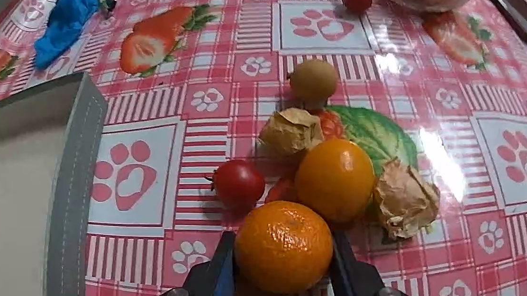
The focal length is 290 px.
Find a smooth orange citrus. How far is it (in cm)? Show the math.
Pixel: (333, 179)
Endpoints: (303, 156), (370, 202)
Size in the image = sqrt((370 - 303)^2 + (202 - 156)^2) = 81 px
Real size: about 3.4 cm
Depth = focal length * real size / size in the image = 290 * 3.4 / 81 = 12.2 cm
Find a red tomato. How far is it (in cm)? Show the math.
Pixel: (239, 183)
Endpoints: (220, 201), (256, 169)
Size in the image = sqrt((256 - 220)^2 + (201 - 169)^2) = 48 px
Real size: about 2.2 cm
Depth = focal length * real size / size in the image = 290 * 2.2 / 48 = 13.3 cm
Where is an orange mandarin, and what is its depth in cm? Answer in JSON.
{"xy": [284, 256], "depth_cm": 9.6}
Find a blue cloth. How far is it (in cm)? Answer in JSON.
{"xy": [65, 22], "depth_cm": 21.9}
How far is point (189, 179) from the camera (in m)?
0.147
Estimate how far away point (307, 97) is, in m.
0.157
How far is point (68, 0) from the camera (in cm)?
20.8
